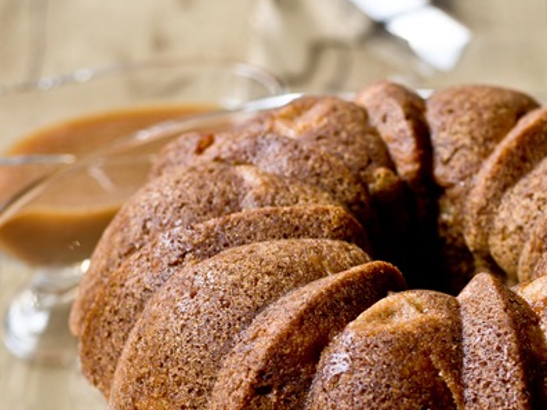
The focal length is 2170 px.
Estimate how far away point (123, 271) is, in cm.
84.5
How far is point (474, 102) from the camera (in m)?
0.905
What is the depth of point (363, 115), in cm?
90.8
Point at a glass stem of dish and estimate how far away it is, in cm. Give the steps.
Location: (43, 316)
Edge pixels: (31, 359), (58, 268)
Span in the image = sqrt((58 - 31)^2 + (359 - 268)^2) = 95 px
Actual span ≈ 4.4 cm
Depth = focal length * actual span / span in the image = 2170 * 4.4 / 95 = 100.5 cm
